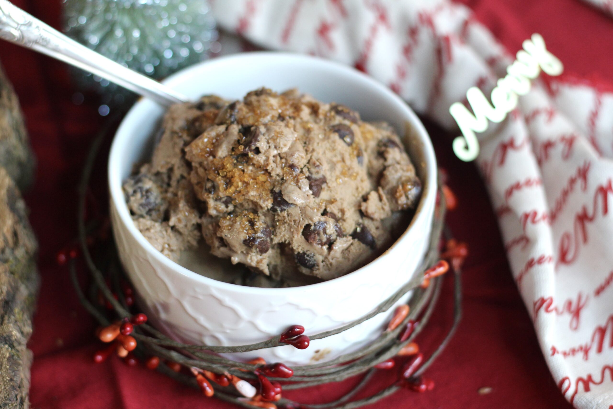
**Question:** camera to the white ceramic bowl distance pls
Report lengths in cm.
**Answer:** About 22.1 cm.

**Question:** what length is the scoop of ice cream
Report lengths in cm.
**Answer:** About 9.3 cm.

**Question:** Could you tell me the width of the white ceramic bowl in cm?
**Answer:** About 10.4 cm.

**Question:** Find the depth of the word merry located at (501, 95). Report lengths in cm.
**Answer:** About 29.1 cm.

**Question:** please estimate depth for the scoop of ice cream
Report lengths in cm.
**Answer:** About 23.0 cm.

